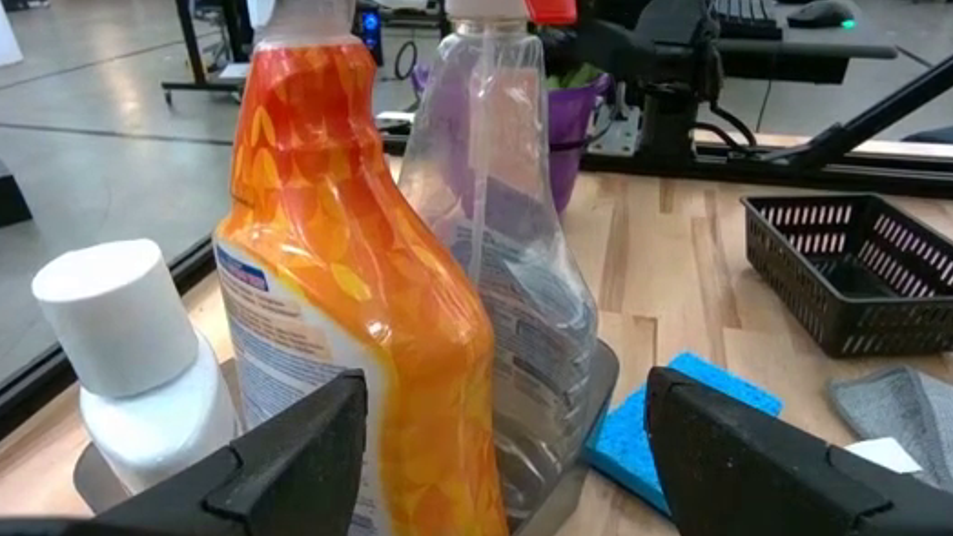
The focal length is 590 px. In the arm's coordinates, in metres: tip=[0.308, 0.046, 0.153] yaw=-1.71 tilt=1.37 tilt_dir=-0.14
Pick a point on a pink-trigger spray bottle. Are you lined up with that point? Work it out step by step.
Pink-trigger spray bottle: pixel (472, 183)
Where the gripper would land, going straight down: below the image
Error right in the image ≈ -0.004 m
Error up in the image ≈ 0.123 m
Image right, in the arm's axes = (cos(yaw), sin(yaw)) = (cos(-1.71), sin(-1.71)) = (-0.139, -0.990)
Image up, in the arm's axes = (-sin(yaw), cos(yaw)) = (0.990, -0.139)
Move = error right × image right + error up × image up = -0.004 × (-0.139, -0.990) + 0.123 × (0.990, -0.139) = (0.122, -0.013) m
Goal = tip + move = (0.308, 0.046) + (0.122, -0.013) = (0.430, 0.033) m
Length of the move = √(0.122² + (-0.013)²) = 0.123 m
Lined up (within 0.02 m)? 0.123 ≥ 0.02, so no
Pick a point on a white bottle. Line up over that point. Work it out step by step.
White bottle: pixel (161, 420)
Where the gripper would land, going straight down: below the image
Error right in the image ≈ -0.079 m
Error up in the image ≈ 0.015 m
Image right, in the arm's axes = (cos(yaw), sin(yaw)) = (cos(-1.71), sin(-1.71)) = (-0.139, -0.990)
Image up, in the arm's axes = (-sin(yaw), cos(yaw)) = (0.990, -0.139)
Move = error right × image right + error up × image up = -0.079 × (-0.139, -0.990) + 0.015 × (0.990, -0.139) = (0.026, 0.076) m
Goal = tip + move = (0.308, 0.046) + (0.026, 0.076) = (0.334, 0.122) m
Length of the move = √(0.026² + 0.076²) = 0.080 m
Lined up before moving (within 0.02 m)? 0.080 ≥ 0.02, so no
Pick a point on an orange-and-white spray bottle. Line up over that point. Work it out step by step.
Orange-and-white spray bottle: pixel (350, 296)
Where the gripper would land, going straight down: below the image
Error right in the image ≈ -0.043 m
Error up in the image ≈ 0.072 m
Image right, in the arm's axes = (cos(yaw), sin(yaw)) = (cos(-1.71), sin(-1.71)) = (-0.139, -0.990)
Image up, in the arm's axes = (-sin(yaw), cos(yaw)) = (0.990, -0.139)
Move = error right × image right + error up × image up = -0.043 × (-0.139, -0.990) + 0.072 × (0.990, -0.139) = (0.077, 0.033) m
Goal = tip + move = (0.308, 0.046) + (0.077, 0.033) = (0.385, 0.079) m
Length of the move = √(0.077² + 0.033²) = 0.084 m
Lined up before moving (within 0.02 m)? 0.084 ≥ 0.02, so no
